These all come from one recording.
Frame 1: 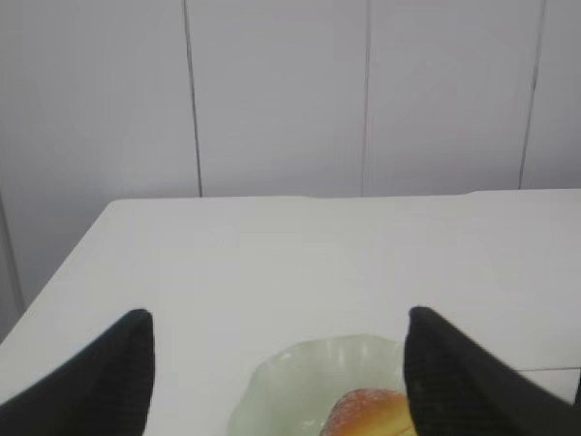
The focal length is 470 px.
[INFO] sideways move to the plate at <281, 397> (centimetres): right by 0.4
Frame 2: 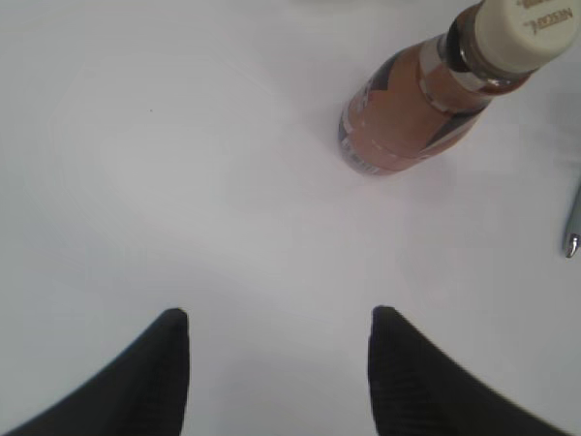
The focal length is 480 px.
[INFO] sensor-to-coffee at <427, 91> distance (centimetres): 20.9
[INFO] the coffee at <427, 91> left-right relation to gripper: right
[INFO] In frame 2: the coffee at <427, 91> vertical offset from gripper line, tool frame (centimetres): up by 4.9
